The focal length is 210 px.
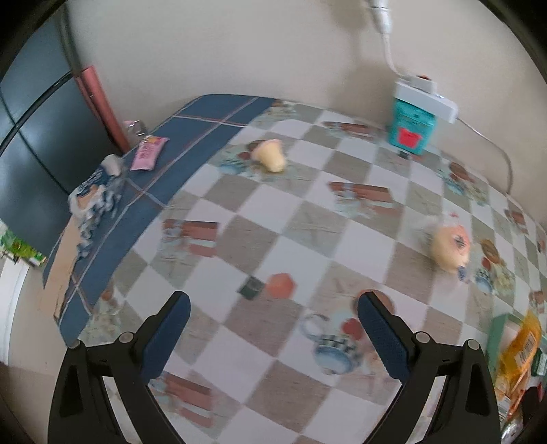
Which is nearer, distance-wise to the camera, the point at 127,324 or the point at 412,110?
the point at 127,324

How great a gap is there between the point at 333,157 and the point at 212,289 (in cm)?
26.3

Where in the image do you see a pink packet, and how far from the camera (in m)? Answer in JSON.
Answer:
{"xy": [149, 154], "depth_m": 0.338}

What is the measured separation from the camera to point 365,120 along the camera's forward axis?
365mm

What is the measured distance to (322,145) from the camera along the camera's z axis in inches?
12.91

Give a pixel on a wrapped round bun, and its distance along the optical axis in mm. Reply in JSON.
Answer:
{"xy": [450, 248], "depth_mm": 173}

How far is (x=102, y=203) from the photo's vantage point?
0.258 m

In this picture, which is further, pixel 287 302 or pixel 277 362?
pixel 287 302

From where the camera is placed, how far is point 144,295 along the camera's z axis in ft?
0.734

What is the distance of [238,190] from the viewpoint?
11.52 inches

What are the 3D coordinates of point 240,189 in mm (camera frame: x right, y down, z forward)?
(-46, -64, 293)

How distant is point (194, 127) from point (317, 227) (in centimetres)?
37.4

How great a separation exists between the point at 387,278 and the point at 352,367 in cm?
10.4

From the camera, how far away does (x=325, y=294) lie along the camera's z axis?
0.209m

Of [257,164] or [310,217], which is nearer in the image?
[310,217]

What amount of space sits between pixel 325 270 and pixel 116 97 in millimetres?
1349

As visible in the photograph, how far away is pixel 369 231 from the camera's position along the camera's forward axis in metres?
0.239

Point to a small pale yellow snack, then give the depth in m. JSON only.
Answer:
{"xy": [270, 157], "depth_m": 0.283}

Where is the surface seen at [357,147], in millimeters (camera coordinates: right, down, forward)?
(146, -150, 320)

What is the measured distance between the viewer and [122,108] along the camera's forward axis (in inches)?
31.70
